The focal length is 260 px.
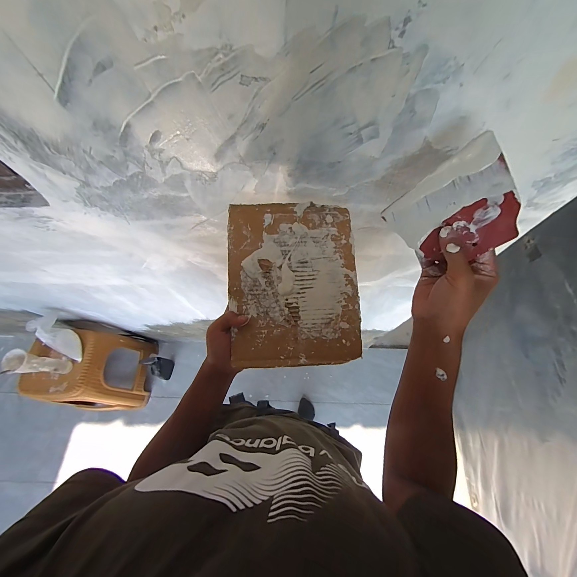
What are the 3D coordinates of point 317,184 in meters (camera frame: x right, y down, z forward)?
(0.045, -0.163, 0.407)

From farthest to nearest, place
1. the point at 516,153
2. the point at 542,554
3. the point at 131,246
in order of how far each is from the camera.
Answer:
the point at 542,554, the point at 131,246, the point at 516,153

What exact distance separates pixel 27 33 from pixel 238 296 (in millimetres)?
338

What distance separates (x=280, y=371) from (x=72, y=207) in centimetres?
117.8

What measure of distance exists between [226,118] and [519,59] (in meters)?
0.311

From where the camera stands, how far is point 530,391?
0.757m

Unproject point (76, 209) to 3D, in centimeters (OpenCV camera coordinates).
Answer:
(-39.3, -14.7, 48.1)

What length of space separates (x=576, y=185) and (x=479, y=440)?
1.091 metres

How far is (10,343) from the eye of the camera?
1.478 meters

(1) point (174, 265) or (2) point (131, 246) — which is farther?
(1) point (174, 265)

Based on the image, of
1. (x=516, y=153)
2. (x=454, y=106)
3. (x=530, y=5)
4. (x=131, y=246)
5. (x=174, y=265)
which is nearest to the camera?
(x=530, y=5)

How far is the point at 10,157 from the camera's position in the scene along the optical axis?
0.379 meters

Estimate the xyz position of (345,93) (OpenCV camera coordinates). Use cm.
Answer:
(6.4, -21.8, 28.9)

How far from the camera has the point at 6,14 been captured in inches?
9.32

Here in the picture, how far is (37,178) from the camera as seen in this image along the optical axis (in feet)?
1.349

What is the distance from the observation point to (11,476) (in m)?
1.298

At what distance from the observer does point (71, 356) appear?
106.4 centimetres

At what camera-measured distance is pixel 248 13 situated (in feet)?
0.766

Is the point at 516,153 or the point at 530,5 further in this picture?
the point at 516,153

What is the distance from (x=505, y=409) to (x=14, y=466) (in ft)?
7.279

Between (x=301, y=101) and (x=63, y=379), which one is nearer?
(x=301, y=101)

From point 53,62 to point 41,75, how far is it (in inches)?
1.07

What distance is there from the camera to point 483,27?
9.21 inches
